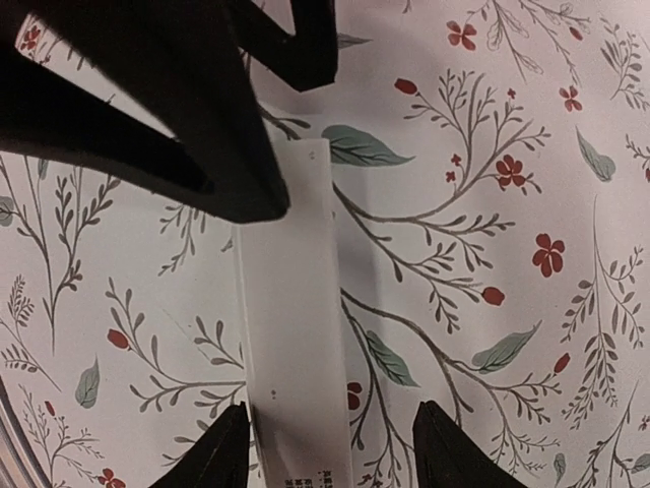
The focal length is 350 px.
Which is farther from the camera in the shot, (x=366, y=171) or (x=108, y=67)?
(x=366, y=171)

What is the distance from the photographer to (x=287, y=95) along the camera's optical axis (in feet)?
0.38

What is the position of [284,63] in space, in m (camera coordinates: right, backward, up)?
(-0.012, -0.090, 0.051)

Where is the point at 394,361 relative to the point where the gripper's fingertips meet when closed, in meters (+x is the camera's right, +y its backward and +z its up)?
(0.023, -0.025, 0.010)

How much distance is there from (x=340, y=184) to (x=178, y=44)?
91 millimetres

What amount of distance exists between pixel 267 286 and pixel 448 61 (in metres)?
0.10

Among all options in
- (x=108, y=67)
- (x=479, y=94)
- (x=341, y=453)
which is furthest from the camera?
(x=479, y=94)

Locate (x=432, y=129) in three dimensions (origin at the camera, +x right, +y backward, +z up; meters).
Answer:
(0.038, -0.116, 0.040)

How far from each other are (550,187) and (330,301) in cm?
9.8

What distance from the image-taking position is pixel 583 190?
11.5 centimetres

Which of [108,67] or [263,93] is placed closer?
[108,67]

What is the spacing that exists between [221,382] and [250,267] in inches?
2.26

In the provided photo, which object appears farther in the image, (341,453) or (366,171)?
(366,171)

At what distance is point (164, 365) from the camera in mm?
120

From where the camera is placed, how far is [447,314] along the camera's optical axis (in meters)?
0.12

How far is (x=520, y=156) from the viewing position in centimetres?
11.5

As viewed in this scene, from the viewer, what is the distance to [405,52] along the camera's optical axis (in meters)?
0.12

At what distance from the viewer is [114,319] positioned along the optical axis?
0.393ft

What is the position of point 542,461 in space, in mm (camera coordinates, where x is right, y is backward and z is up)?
(102, -119, -103)

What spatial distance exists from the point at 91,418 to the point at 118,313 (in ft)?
0.20

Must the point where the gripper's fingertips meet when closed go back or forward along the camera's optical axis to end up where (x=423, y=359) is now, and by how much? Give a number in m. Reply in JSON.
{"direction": "forward", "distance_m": 0.025}

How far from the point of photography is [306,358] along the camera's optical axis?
0.298 ft

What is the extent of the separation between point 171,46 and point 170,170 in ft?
0.12

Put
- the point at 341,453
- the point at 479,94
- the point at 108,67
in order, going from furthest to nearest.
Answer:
the point at 479,94 → the point at 341,453 → the point at 108,67

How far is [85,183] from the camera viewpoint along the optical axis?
11.8 cm

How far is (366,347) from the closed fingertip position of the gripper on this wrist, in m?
0.03

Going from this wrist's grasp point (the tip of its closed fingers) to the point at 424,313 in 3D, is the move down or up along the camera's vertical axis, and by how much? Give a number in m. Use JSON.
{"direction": "up", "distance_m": 0.027}
